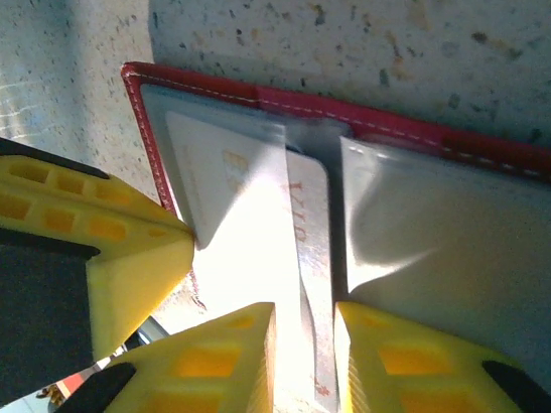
To bring the holder at (x=379, y=121) over to the pale pinkish card at (x=312, y=223), does the robot need to move it down or up in the image?
Options: up | down
down

Seen in this image, does the holder at (x=379, y=121) lie left or right of the gripper?
Options: right | left
right

